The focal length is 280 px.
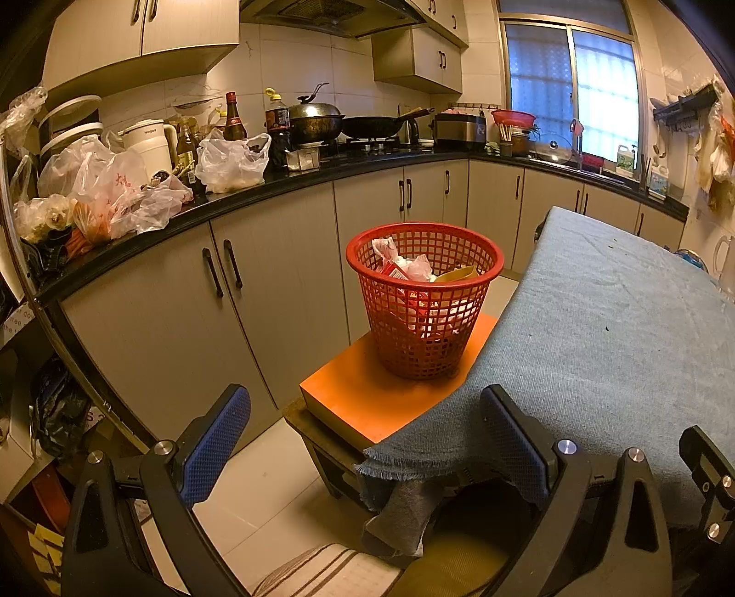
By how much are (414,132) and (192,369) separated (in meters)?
1.803

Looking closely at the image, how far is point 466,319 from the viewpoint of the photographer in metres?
0.343

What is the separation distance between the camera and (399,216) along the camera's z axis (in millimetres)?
1116

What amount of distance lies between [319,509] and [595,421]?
2.730ft

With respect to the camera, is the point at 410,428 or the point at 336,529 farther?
the point at 336,529

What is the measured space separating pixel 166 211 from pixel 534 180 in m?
1.696

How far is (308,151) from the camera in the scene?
72.2 cm

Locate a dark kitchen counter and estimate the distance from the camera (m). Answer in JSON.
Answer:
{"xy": [257, 197], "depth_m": 0.607}

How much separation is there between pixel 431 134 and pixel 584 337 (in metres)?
1.939

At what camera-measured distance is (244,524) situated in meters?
0.624

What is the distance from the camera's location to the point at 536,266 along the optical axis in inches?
12.44

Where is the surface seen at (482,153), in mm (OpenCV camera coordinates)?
(714, -936, 1436)

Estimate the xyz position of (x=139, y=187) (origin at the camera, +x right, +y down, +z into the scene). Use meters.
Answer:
(-0.469, -0.247, 0.406)

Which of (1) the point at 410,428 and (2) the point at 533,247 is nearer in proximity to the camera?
(1) the point at 410,428

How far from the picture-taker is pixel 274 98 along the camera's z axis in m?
0.676

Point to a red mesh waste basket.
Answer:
[424, 299]

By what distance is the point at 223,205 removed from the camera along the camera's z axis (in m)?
0.547

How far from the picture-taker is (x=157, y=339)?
0.520m

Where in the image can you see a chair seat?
(459, 565)

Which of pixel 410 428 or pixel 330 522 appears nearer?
pixel 410 428
